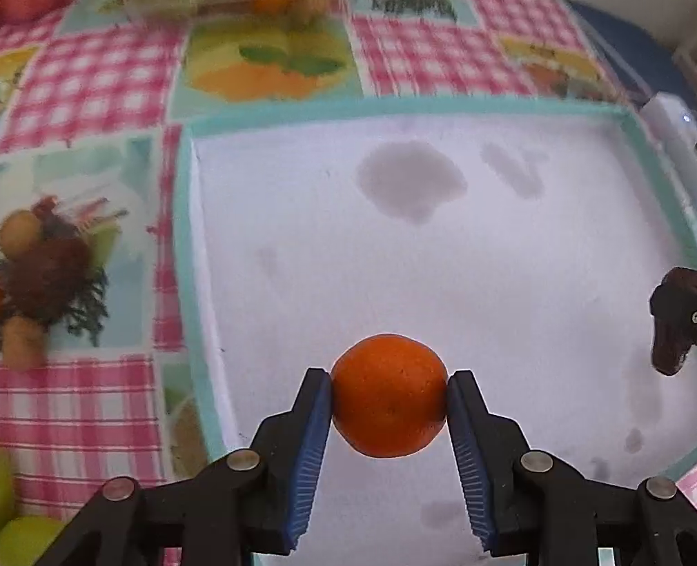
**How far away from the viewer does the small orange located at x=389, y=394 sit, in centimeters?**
Around 11.6 centimeters.

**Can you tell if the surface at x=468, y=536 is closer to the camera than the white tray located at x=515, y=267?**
Yes.

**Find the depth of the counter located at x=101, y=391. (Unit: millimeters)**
Around 162 millimeters.

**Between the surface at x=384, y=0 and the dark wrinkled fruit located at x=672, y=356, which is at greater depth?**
The surface at x=384, y=0.

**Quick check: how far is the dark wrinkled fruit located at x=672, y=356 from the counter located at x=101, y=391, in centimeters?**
Around 25.9 centimeters.

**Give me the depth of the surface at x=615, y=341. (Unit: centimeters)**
Around 20.3 centimeters.

